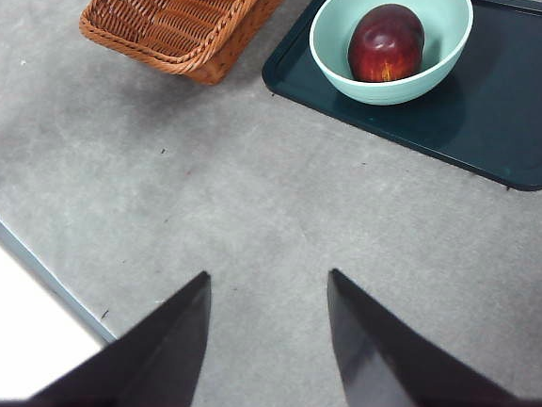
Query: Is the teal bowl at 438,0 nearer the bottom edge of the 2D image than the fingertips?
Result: No.
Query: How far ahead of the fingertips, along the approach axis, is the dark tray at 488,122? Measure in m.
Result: The dark tray at 488,122: 0.216 meters.
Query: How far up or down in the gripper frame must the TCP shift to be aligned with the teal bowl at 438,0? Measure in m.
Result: It's 0.084 meters up.
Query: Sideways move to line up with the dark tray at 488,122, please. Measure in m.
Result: Estimate: 0.169 meters right.
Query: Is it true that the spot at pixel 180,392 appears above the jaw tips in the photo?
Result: No.
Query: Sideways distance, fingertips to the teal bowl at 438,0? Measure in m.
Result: Around 0.137 meters right.
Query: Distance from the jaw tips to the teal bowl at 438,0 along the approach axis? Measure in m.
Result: Something like 0.266 meters.
